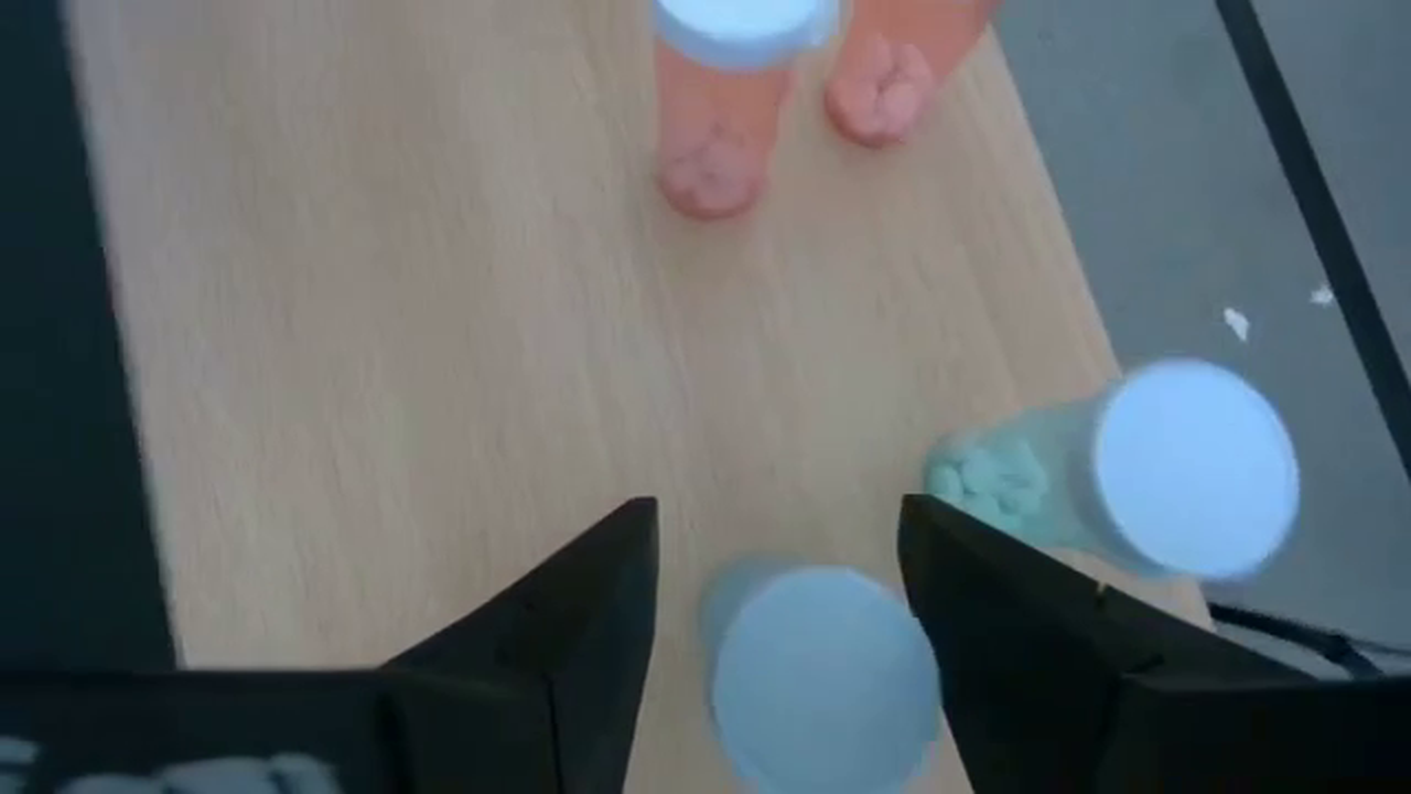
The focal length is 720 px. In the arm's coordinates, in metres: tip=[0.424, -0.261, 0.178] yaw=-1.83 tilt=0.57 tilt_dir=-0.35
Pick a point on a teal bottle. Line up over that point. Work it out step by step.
Teal bottle: at (821, 676)
Where the gripper would land: (750, 530)
Offset right in the picture ≈ 0.000 m
Offset up in the picture ≈ -0.018 m
Picture right, in the arm's axes = (cos(yaw), sin(yaw)) = (cos(-1.83), sin(-1.83)) = (-0.256, -0.967)
Picture up, in the arm's axes = (-sin(yaw), cos(yaw)) = (0.967, -0.256)
Move = offset right × picture right + offset up × picture up = 0.000 × (-0.256, -0.967) + (-0.018) × (0.967, -0.256) = (-0.017, 0.005) m
New position = tip + move = (0.424, -0.261) + (-0.017, 0.005) = (0.407, -0.256) m
Distance to move = √((-0.017)² + 0.005²) = 0.018 m
Already lined up (within 0.02 m)? 0.018 < 0.02, so yes
